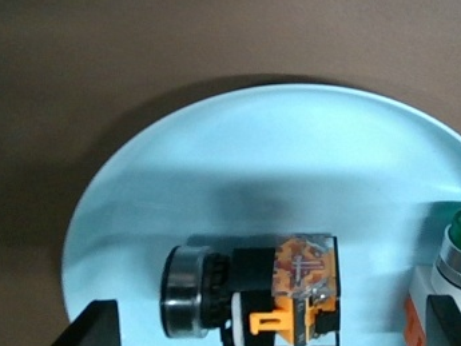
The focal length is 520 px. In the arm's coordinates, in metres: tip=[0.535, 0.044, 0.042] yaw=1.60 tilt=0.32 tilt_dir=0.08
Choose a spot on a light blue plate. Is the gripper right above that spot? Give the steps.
Light blue plate: pixel (282, 159)
Where the gripper would land: (280, 216)
Gap right in the picture ≈ 0.002 m
Gap up in the picture ≈ 0.026 m
Picture right, in the arm's axes = (cos(yaw), sin(yaw)) = (cos(1.60), sin(1.60)) = (-0.029, 1.000)
Picture up, in the arm's axes = (-sin(yaw), cos(yaw)) = (-1.000, -0.029)
Move = gap right · picture right + gap up · picture up = 0.002 · (-0.029, 1.000) + 0.026 · (-1.000, -0.029) = (-0.026, 0.001) m
Target = tip + move = (0.535, 0.044) + (-0.026, 0.001) = (0.509, 0.045) m
Distance to move = √((-0.026)² + 0.001²) = 0.026 m
Lined up (within 0.02 m)? 0.026 ≥ 0.02, so no
